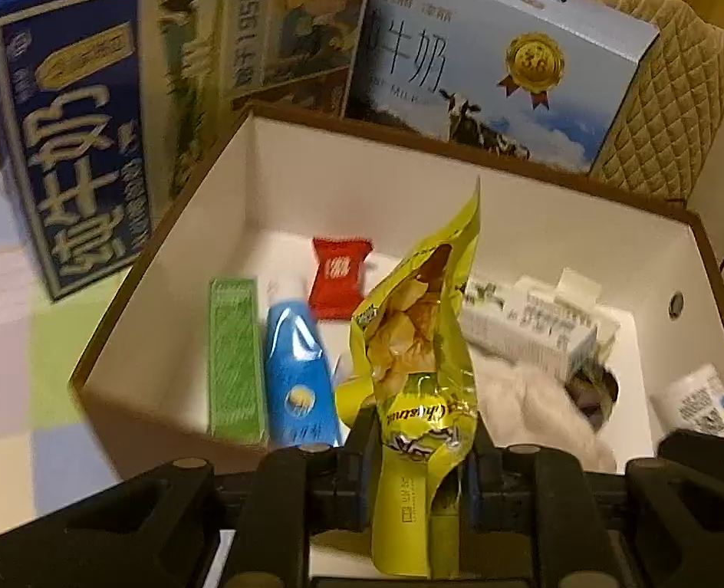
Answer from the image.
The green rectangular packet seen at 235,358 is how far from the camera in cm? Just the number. 31.0
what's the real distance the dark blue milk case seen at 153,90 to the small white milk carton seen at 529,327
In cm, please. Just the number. 28.4
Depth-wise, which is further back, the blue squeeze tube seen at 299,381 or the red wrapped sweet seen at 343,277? red wrapped sweet
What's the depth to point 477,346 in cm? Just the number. 39.1
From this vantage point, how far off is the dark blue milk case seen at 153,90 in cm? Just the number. 32.9
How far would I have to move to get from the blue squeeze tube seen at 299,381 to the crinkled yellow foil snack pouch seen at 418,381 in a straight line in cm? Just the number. 22.2
